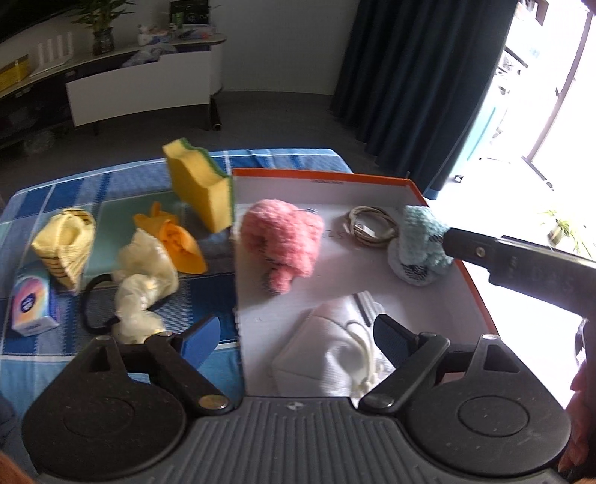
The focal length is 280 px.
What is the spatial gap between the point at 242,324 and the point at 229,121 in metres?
1.280

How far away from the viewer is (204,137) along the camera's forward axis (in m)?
1.152

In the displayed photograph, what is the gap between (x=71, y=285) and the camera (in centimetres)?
20.0

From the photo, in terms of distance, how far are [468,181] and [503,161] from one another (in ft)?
2.820

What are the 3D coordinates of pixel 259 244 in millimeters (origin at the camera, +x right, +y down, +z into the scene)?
(-33, 2, 240)

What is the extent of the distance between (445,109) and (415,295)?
2.727 ft

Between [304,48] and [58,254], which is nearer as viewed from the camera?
[58,254]

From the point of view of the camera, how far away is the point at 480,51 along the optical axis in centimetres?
59.0

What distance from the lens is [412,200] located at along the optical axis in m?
0.340

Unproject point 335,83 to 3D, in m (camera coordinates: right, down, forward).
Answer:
(0.230, -0.980, 1.526)

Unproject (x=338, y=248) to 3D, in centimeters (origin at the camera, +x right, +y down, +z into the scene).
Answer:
(4.4, 0.7, 30.3)

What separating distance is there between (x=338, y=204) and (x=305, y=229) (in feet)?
0.421

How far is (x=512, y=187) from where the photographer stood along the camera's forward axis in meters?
1.516

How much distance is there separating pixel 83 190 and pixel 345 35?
1.581m

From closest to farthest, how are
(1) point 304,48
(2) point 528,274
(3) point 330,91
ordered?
(2) point 528,274 → (1) point 304,48 → (3) point 330,91

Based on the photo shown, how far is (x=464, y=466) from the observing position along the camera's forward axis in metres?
0.033

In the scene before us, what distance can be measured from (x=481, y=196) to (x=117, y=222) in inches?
63.05

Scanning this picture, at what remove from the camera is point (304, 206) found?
13.24 inches

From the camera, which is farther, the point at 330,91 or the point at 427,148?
the point at 330,91

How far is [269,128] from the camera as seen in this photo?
4.217 ft

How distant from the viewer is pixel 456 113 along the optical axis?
760 millimetres

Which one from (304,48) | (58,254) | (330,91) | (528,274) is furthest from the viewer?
(330,91)

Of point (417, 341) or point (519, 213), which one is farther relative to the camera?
point (519, 213)
